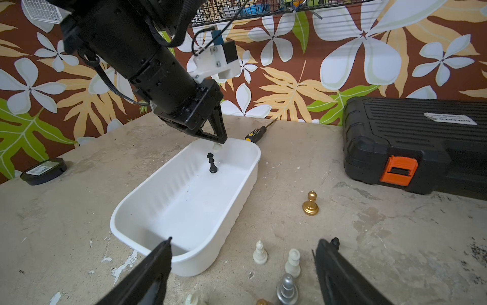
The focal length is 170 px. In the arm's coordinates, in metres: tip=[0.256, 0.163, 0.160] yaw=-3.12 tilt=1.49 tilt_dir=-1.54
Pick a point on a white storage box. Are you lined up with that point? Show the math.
White storage box: at (184, 265)
Spot straight below the gripper: below the image
Gap right in the image ≈ -0.077 m
Gap up in the image ≈ 0.048 m
Image right, in the arm's axes = (cos(yaw), sin(yaw)) = (cos(-3.12), sin(-3.12)) = (-1.000, -0.022)
Image up, in the arm's axes = (-sin(yaw), cos(yaw)) = (0.022, -1.000)
Move = gap right × image right + gap up × image up = -0.077 × (-1.000, -0.022) + 0.048 × (0.022, -1.000) = (0.078, -0.046) m
Goal = tip + move = (0.256, 0.163) + (0.078, -0.046) = (0.334, 0.117) m
Length of the move = √(0.078² + (-0.046)²) = 0.091 m
Lined up (within 0.02 m)? 0.091 ≥ 0.02, so no
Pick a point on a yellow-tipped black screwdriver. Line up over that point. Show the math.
Yellow-tipped black screwdriver: at (259, 131)
Spot straight below the gripper: below the image
Gap right in the image ≈ 0.034 m
Gap up in the image ≈ 0.385 m
Image right, in the arm's axes = (cos(yaw), sin(yaw)) = (cos(-3.12), sin(-3.12)) = (-1.000, -0.022)
Image up, in the arm's axes = (-sin(yaw), cos(yaw)) = (0.022, -1.000)
Move = gap right × image right + gap up × image up = 0.034 × (-1.000, -0.022) + 0.385 × (0.022, -1.000) = (-0.026, -0.386) m
Goal = tip + move = (0.256, 0.163) + (-0.026, -0.386) = (0.230, -0.223) m
Length of the move = √((-0.026)² + (-0.386)²) = 0.387 m
Lined up already (within 0.02 m)? 0.387 ≥ 0.02, so no
